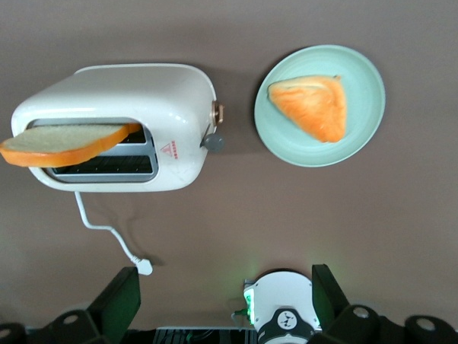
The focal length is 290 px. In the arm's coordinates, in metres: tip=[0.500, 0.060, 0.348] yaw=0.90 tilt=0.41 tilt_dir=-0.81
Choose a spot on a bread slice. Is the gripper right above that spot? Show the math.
Bread slice: pixel (65, 142)
Where the gripper would land: (253, 80)
Gap right in the image ≈ -0.177 m
Gap up in the image ≈ -0.002 m
Image right, in the arm's axes = (cos(yaw), sin(yaw)) = (cos(0.90), sin(0.90)) = (0.622, 0.783)
Image up, in the arm's axes = (-sin(yaw), cos(yaw)) = (-0.783, 0.622)
Move = gap right · image right + gap up · image up = -0.177 · (0.622, 0.783) + (-0.002) · (-0.783, 0.622) = (-0.109, -0.140) m
Goal = tip + move = (0.500, 0.060) + (-0.109, -0.140) = (0.391, -0.080) m
Distance to move = √((-0.109)² + (-0.140)²) = 0.177 m
Lined up (within 0.02 m)? 0.177 ≥ 0.02, so no
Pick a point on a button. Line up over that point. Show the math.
Button: pixel (214, 141)
Where the gripper would land: (253, 80)
Gap right in the image ≈ -0.042 m
Gap up in the image ≈ -0.033 m
Image right, in the arm's axes = (cos(yaw), sin(yaw)) = (cos(0.90), sin(0.90)) = (0.622, 0.783)
Image up, in the arm's axes = (-sin(yaw), cos(yaw)) = (-0.783, 0.622)
Move = gap right · image right + gap up · image up = -0.042 · (0.622, 0.783) + (-0.033) · (-0.783, 0.622) = (0.000, -0.053) m
Goal = tip + move = (0.500, 0.060) + (0.000, -0.053) = (0.500, 0.007) m
Distance to move = √(0.000² + (-0.053)²) = 0.053 m
Lined up before the move (within 0.02 m)? 0.053 ≥ 0.02, so no
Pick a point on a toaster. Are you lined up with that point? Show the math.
Toaster: pixel (144, 93)
Where the gripper would land: (253, 80)
Gap right in the image ≈ -0.117 m
Gap up in the image ≈ 0.025 m (as if seen from straight overhead; perspective puts the point's pixel below the landing spot)
Image right, in the arm's axes = (cos(yaw), sin(yaw)) = (cos(0.90), sin(0.90)) = (0.622, 0.783)
Image up, in the arm's axes = (-sin(yaw), cos(yaw)) = (-0.783, 0.622)
Move = gap right · image right + gap up · image up = -0.117 · (0.622, 0.783) + 0.025 · (-0.783, 0.622) = (-0.092, -0.076) m
Goal = tip + move = (0.500, 0.060) + (-0.092, -0.076) = (0.408, -0.016) m
Distance to move = √((-0.092)² + (-0.076)²) = 0.119 m
Lined up (within 0.02 m)? 0.119 ≥ 0.02, so no
